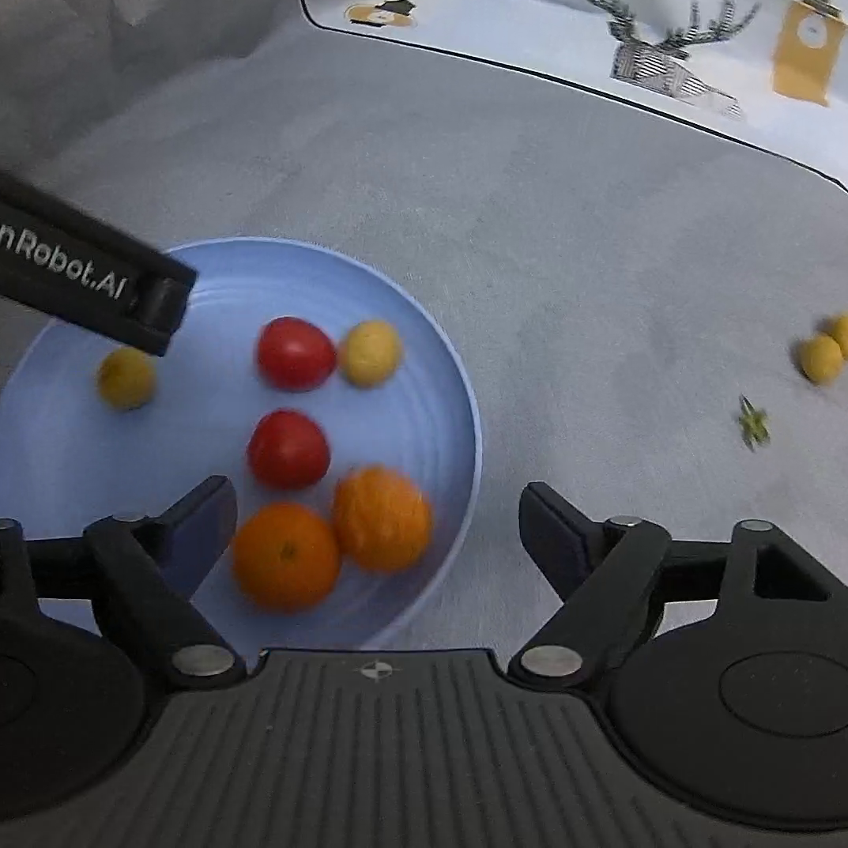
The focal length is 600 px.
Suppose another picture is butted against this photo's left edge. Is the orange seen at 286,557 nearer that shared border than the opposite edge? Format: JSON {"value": "yes"}
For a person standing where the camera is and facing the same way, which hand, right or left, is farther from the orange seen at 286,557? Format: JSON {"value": "right"}
